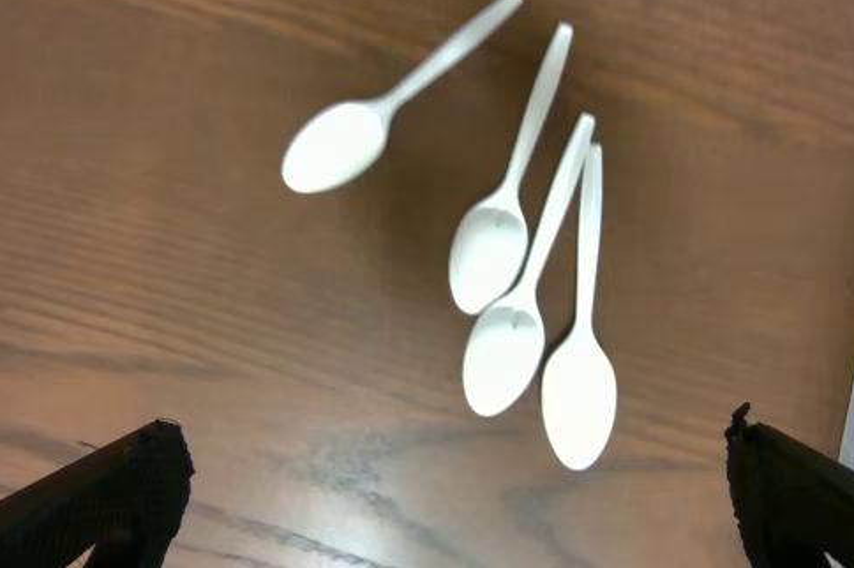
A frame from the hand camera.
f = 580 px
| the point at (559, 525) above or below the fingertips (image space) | Below. |
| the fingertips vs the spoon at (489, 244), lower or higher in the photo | Lower. |
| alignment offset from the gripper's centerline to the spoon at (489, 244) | 2cm right and 6cm down. |
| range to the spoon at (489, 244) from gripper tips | 21cm. |
